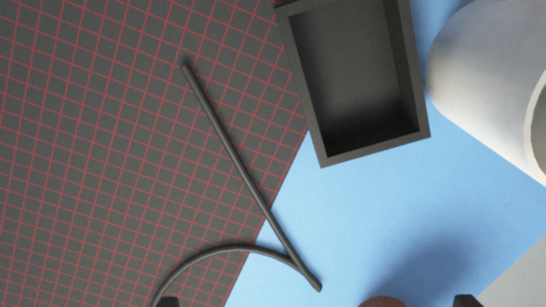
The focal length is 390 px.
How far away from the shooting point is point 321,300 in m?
0.336

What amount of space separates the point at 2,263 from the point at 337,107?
0.293m

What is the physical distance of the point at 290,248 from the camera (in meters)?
0.307

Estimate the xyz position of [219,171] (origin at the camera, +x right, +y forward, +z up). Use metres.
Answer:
(-0.039, 0.287, -0.014)

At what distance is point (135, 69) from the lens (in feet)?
0.844

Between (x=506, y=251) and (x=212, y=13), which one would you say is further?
(x=506, y=251)

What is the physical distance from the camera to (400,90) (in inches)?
10.24

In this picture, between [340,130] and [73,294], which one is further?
[73,294]

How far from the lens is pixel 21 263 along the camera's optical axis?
0.315 meters

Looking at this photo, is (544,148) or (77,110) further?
(77,110)

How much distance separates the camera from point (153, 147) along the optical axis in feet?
0.915

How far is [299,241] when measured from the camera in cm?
31.3

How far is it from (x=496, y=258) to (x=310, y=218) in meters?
0.160

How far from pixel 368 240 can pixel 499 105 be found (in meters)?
0.165

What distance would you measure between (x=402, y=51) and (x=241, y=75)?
0.337ft

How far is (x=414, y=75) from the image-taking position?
0.229m

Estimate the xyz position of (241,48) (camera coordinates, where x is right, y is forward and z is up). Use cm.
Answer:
(-2.0, 25.3, 6.9)
